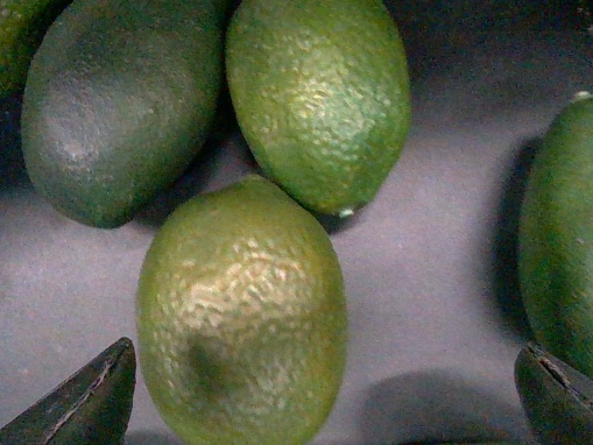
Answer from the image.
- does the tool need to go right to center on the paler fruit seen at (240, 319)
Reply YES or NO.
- NO
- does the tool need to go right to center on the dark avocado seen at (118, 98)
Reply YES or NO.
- NO
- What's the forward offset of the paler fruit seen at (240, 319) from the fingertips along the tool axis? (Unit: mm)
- 23 millimetres from the fingertips.
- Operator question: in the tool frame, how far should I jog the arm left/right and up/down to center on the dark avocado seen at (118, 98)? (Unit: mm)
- It's 56 millimetres left and 42 millimetres up in the gripper's frame.
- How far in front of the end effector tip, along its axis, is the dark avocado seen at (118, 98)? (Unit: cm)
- 6.1 centimetres forward.
